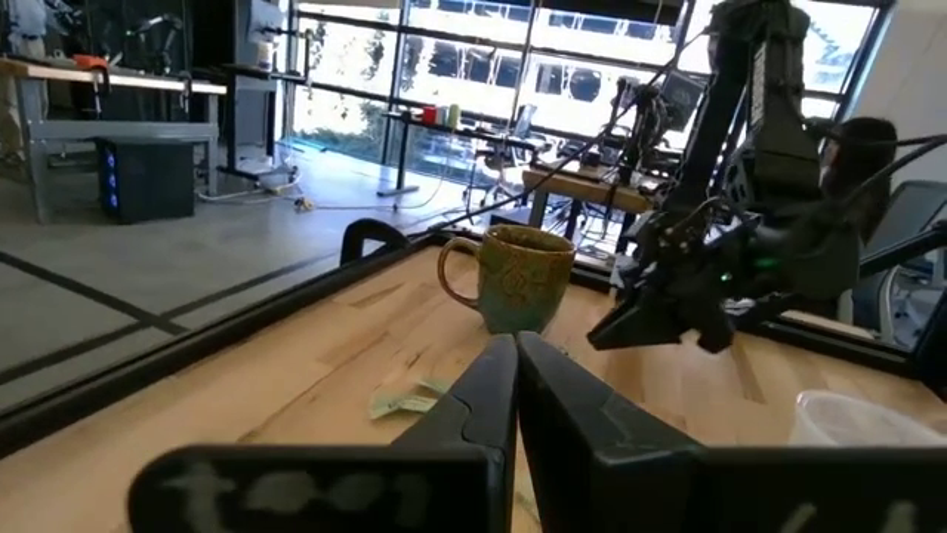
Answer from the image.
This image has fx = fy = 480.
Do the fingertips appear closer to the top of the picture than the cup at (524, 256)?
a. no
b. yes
a
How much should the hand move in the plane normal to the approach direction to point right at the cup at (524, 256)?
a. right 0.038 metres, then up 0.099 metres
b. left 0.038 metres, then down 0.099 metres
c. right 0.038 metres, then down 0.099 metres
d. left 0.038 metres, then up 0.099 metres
c
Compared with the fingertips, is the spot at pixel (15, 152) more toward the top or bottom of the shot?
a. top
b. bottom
a
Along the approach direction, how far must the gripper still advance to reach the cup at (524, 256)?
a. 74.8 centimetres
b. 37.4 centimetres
b
